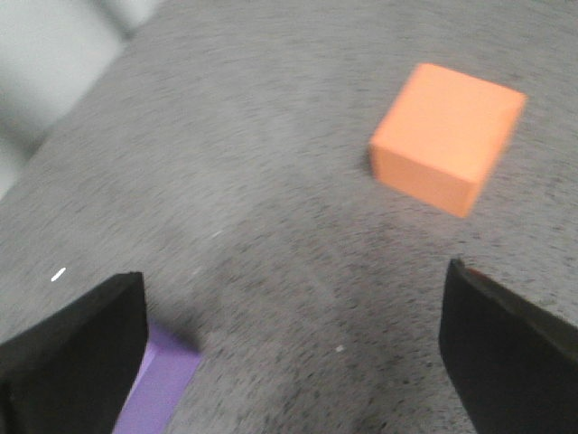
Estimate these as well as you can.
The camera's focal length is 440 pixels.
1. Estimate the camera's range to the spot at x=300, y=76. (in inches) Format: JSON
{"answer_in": 14.4}
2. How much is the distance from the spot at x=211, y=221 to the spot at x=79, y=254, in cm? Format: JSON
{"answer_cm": 11.2}
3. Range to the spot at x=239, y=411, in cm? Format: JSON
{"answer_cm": 27.7}
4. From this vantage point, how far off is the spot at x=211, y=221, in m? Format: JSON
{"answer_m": 0.335}
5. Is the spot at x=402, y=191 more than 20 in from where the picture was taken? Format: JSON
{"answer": false}
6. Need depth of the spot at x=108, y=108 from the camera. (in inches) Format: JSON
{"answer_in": 16.1}
